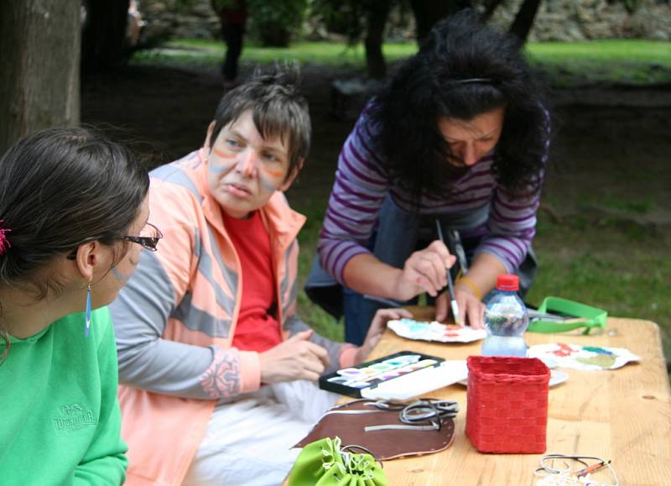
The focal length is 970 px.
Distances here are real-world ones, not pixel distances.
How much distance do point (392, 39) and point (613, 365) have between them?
21271mm

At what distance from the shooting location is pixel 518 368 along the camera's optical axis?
74.1 inches

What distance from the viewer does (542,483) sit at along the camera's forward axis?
165 cm

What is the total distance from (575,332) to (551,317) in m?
0.09

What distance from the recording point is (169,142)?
944 centimetres

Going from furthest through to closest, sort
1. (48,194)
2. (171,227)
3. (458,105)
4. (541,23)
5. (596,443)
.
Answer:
(541,23) → (458,105) → (171,227) → (596,443) → (48,194)

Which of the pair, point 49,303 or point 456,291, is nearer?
point 49,303

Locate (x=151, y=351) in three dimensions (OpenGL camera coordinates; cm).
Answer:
(-41, -24, -214)

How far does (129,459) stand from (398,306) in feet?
4.14

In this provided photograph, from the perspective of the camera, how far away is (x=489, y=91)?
2.60m

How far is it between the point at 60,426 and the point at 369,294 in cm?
132

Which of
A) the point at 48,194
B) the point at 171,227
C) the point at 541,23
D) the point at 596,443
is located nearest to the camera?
the point at 48,194

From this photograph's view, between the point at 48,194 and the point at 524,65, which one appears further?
the point at 524,65

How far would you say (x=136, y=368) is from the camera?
6.98 feet

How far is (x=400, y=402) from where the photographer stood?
6.54 feet

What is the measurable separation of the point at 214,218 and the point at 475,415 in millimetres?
843

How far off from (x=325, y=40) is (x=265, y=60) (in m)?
6.15

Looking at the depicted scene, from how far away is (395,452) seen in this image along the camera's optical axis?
5.75 feet

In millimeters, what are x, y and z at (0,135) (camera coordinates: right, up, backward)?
(-1310, 420, -3779)

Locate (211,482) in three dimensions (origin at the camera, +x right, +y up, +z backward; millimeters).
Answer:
(-272, -526, -2127)

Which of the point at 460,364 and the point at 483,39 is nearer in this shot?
the point at 460,364

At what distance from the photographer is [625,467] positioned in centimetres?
173

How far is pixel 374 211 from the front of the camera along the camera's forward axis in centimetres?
300
